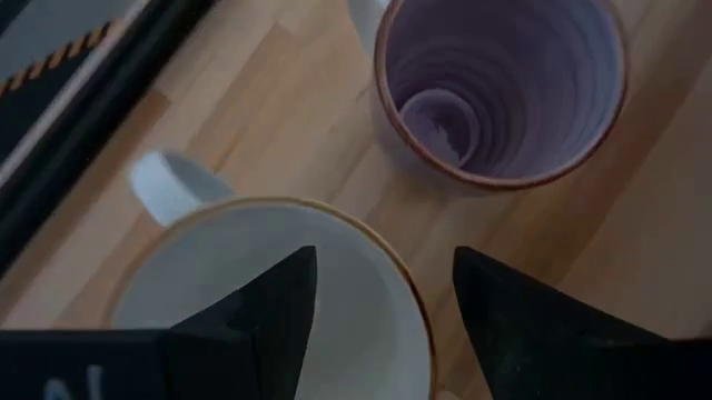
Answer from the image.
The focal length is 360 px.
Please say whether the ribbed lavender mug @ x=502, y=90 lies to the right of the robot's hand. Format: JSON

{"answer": true}

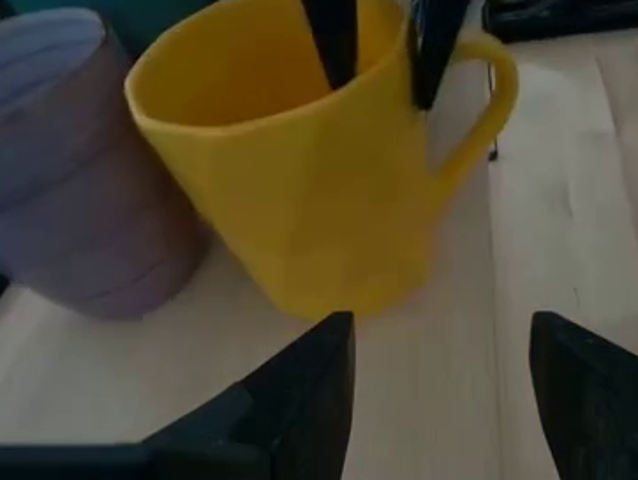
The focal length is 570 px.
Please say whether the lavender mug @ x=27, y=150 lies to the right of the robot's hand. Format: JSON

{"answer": false}

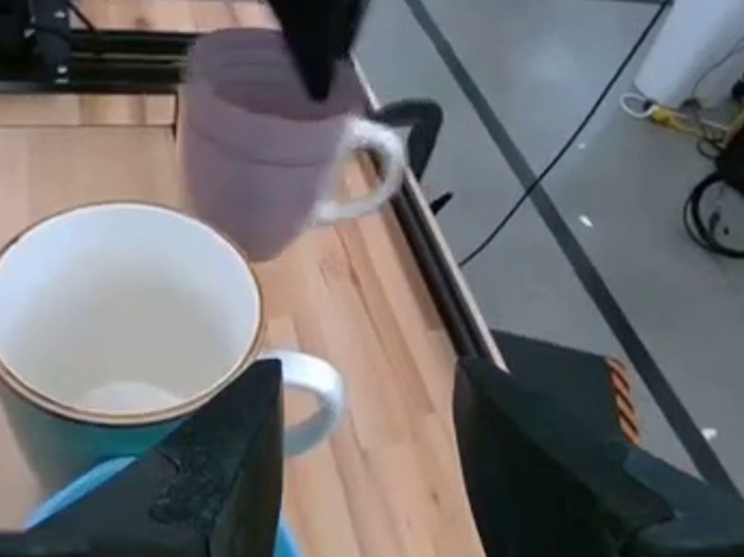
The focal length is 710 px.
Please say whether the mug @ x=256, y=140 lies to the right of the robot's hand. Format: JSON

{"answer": false}

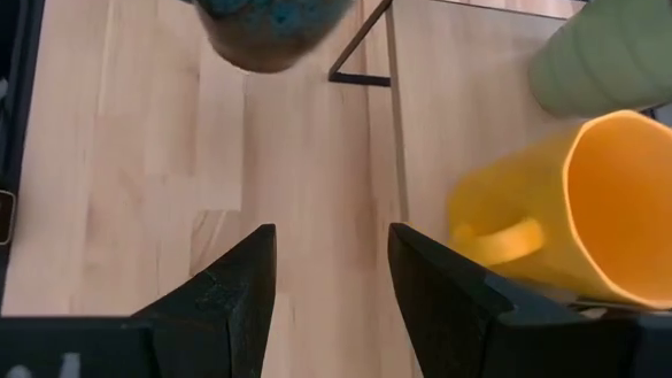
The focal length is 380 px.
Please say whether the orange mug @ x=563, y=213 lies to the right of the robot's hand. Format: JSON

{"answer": true}

